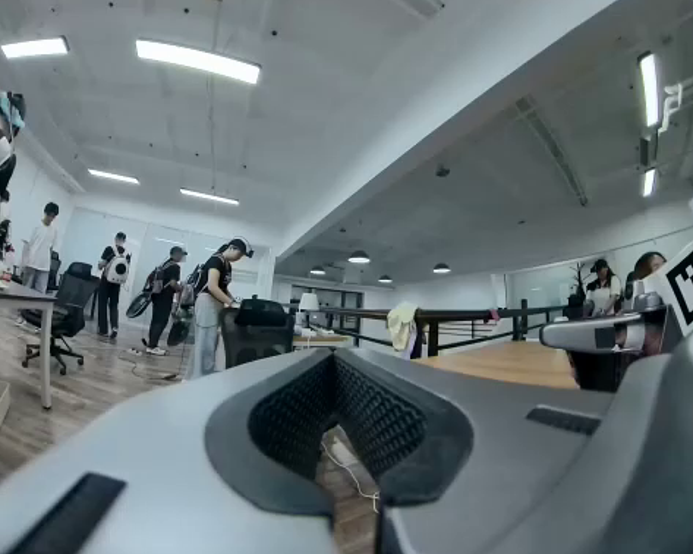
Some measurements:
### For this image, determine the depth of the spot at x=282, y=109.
Depth: 2.523 m.

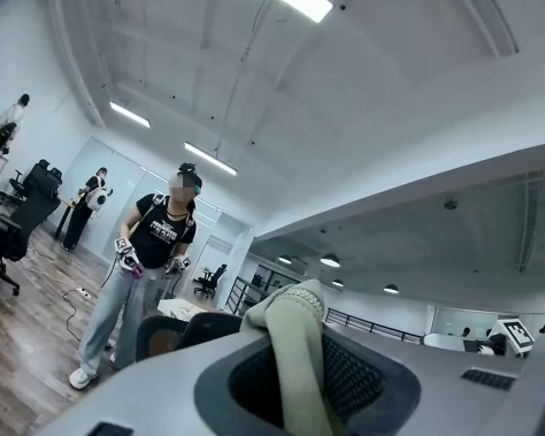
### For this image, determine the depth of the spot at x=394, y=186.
Depth: 1.145 m.

